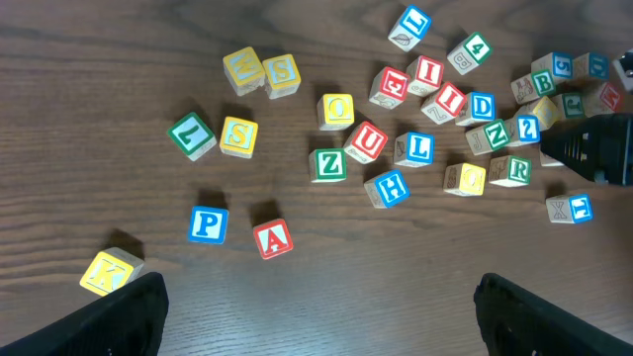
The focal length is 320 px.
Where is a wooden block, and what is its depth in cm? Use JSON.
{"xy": [244, 73], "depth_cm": 30.0}
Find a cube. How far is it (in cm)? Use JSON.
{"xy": [388, 189], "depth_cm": 32.0}
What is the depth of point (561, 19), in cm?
43.4
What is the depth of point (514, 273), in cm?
37.9
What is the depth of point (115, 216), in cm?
29.1
